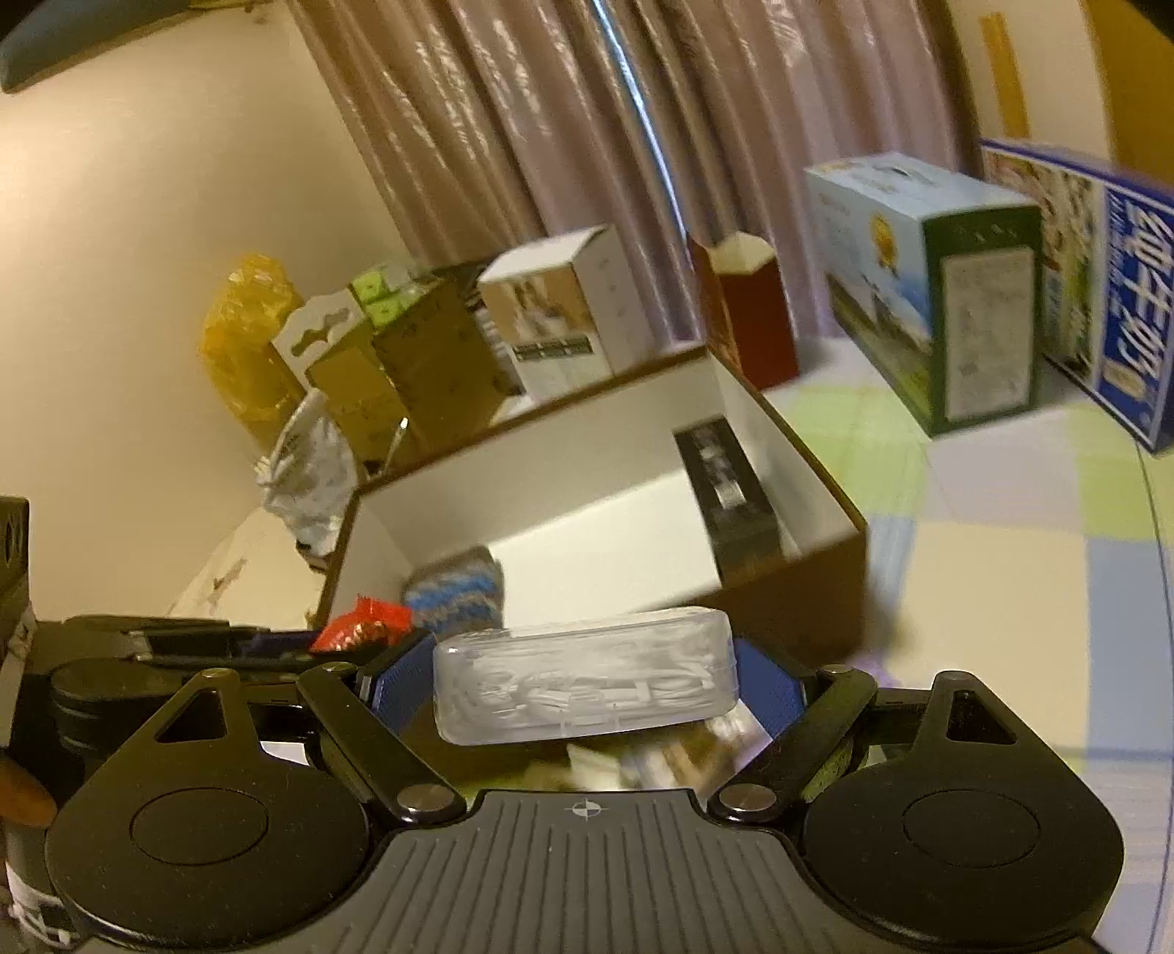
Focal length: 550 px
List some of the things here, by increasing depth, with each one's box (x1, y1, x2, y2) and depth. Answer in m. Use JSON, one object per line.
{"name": "red plastic packet", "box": [310, 597, 412, 652], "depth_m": 0.220}
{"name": "green blue carton", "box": [806, 153, 1042, 435], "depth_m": 0.319}
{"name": "small black box", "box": [674, 416, 783, 583], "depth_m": 0.324}
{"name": "grey blue cloth bundle", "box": [401, 546, 504, 641], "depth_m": 0.454}
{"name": "brown open carton", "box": [688, 232, 800, 390], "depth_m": 0.486}
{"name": "open cardboard box", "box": [317, 348, 867, 666], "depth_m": 0.513}
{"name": "white brown box", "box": [478, 225, 654, 403], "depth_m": 0.580}
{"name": "silver plastic bag", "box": [256, 389, 357, 557], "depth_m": 1.155}
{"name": "yellow plastic bag", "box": [199, 254, 305, 454], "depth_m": 1.273}
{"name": "pink curtain", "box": [294, 0, 959, 345], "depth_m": 1.289}

